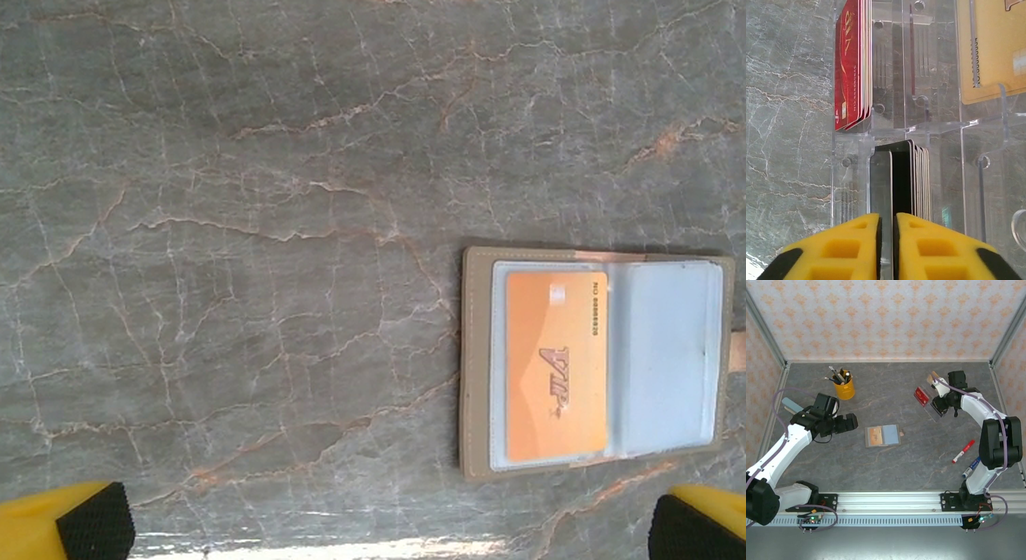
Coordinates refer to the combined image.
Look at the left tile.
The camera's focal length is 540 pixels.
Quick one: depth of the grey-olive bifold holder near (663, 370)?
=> 26.2 cm
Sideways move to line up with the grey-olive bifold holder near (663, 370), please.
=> 13.4 cm right
